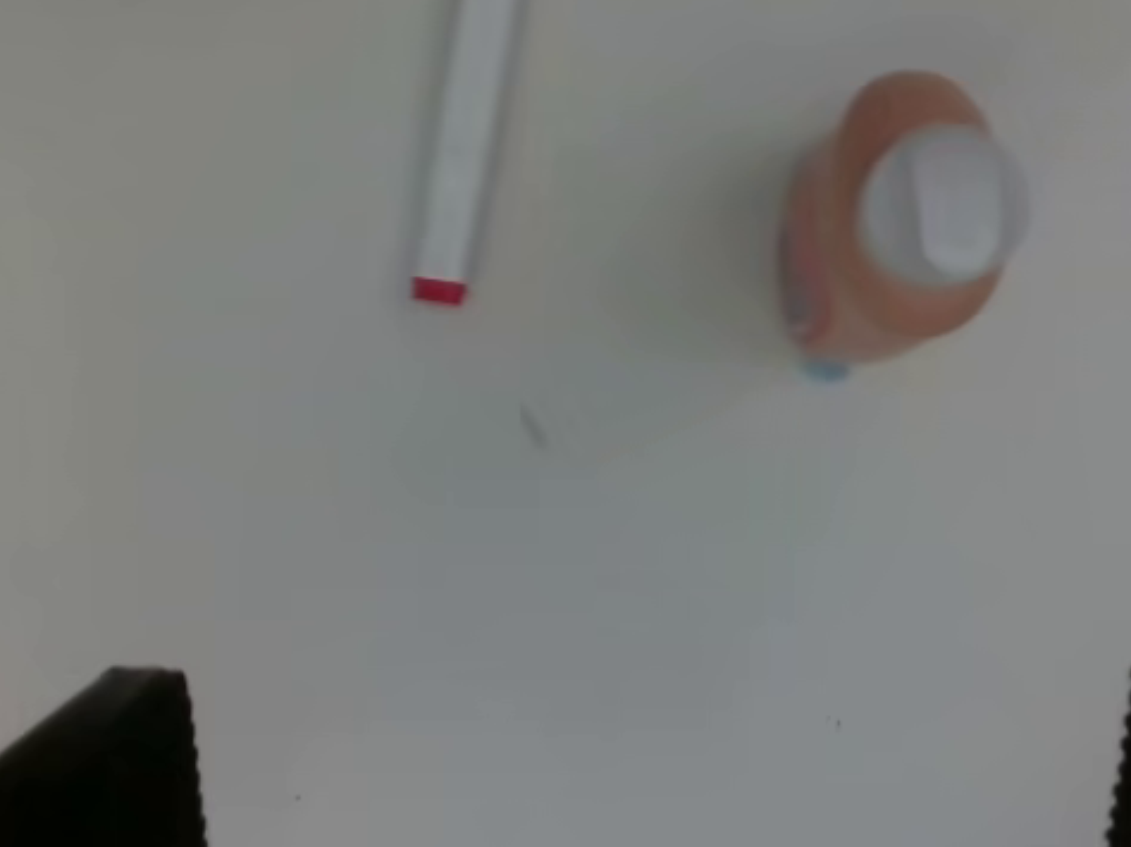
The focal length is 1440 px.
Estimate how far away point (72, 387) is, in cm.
35.5
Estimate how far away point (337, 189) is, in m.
0.357
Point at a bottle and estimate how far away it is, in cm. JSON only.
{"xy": [907, 211], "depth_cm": 24.7}
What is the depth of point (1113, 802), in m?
0.351
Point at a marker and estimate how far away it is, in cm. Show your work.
Position in the image: (478, 79)
Edge pixels: (454, 35), (517, 46)
Span in pixels = sqrt((517 - 454)**2 + (46 - 35)**2) = 64 px
Physical span ~ 1.5 cm
Distance = focal length * physical span / span in pixels = 1440 * 1.5 / 64 = 33.8 cm
